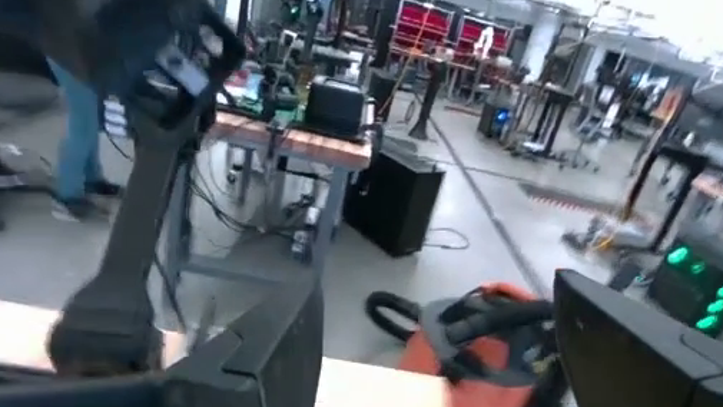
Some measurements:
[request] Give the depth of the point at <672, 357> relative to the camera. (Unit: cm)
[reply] about 6.4cm
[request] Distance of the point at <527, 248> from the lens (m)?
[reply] about 3.332m
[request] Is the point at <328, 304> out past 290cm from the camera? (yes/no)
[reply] no
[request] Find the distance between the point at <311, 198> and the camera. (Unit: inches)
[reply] about 108.7in
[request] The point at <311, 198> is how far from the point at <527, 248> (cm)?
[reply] about 166.2cm
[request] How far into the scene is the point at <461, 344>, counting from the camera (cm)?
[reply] about 128.8cm
